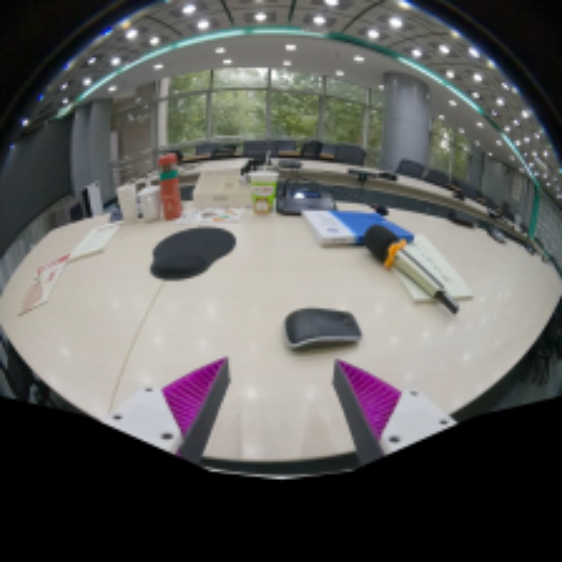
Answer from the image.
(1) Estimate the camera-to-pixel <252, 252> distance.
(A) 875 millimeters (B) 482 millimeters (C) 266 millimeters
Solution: (B) 482 millimeters
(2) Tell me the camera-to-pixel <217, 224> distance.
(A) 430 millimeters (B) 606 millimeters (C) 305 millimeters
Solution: (B) 606 millimeters
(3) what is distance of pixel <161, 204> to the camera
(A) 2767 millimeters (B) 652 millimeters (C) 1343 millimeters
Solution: (B) 652 millimeters
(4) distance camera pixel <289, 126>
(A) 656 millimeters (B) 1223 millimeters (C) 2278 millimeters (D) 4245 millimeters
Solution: (D) 4245 millimeters
